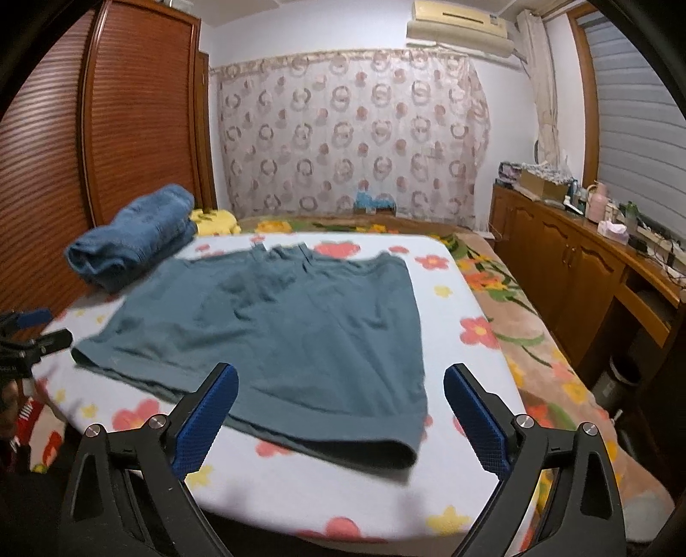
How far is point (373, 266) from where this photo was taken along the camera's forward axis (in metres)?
0.419

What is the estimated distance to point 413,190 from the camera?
2039 mm

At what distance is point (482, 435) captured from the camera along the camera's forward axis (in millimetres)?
77

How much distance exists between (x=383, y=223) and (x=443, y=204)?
817 millimetres

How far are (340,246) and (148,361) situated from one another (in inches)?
15.07

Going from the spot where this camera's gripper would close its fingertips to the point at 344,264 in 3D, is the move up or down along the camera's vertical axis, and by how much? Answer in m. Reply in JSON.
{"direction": "up", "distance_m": 0.091}

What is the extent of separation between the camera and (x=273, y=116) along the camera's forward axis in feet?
6.297

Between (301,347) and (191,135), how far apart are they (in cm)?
162.5

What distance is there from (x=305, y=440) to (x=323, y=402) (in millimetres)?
36

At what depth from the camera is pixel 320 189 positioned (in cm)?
216.4

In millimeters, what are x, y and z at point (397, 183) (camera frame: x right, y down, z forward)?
(438, -920, 2037)

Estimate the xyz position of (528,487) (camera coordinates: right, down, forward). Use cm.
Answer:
(4.6, 4.7, 4.4)

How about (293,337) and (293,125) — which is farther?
(293,125)

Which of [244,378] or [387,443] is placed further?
[244,378]

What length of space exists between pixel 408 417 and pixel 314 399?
0.253ft

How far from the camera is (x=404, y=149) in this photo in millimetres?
1907

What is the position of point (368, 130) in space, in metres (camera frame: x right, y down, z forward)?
(0.209, -1.325, 1.890)

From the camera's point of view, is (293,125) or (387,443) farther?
(293,125)

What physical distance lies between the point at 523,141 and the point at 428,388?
244.0 cm

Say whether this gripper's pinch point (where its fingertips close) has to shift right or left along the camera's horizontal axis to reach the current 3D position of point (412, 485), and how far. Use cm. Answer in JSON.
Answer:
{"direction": "right", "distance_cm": 4.7}

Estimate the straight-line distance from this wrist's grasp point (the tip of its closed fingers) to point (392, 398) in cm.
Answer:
10.3

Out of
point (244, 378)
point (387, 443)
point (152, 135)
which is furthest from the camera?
point (152, 135)

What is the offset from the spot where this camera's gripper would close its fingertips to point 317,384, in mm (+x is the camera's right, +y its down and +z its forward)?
(-22, 37, 101)

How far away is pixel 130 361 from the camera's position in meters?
0.244

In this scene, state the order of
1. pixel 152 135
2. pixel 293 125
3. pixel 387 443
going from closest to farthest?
pixel 387 443 < pixel 152 135 < pixel 293 125

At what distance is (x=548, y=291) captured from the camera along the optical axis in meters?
1.182

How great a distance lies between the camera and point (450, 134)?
177.5cm
